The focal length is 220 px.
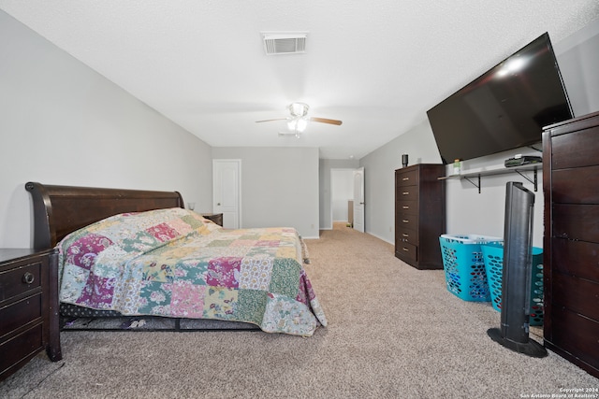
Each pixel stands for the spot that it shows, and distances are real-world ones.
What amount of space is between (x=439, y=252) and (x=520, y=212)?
1.87 m

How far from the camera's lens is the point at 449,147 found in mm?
2832

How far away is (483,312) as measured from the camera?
1969 millimetres

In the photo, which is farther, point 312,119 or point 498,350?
point 312,119

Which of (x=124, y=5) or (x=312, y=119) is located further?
(x=312, y=119)

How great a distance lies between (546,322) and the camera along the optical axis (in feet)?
4.82

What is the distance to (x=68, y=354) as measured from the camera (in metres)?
1.45

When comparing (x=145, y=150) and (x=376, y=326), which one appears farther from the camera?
(x=145, y=150)

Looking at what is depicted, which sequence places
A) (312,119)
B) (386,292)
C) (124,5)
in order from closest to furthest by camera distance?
(124,5), (386,292), (312,119)

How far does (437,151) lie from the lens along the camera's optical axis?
11.3 feet

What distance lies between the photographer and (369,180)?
6.38m

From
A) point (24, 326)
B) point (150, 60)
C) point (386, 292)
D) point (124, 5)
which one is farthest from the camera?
point (386, 292)

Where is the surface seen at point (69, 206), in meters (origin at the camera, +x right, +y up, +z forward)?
(-1.92, -0.06, 1.85)

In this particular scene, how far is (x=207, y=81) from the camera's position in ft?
7.83

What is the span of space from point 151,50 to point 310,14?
1.40 m

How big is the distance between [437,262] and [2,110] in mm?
4554

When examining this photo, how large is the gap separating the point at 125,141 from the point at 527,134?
408cm

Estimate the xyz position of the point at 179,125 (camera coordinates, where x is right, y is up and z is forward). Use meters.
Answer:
(-2.09, 1.29, 3.84)

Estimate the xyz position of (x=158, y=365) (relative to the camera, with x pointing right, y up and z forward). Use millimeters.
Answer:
(-864, -1022, 1355)

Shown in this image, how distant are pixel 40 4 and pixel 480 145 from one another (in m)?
3.84

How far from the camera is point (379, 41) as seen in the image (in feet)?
5.80

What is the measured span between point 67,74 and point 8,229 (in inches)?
53.5

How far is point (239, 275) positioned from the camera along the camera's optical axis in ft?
5.49
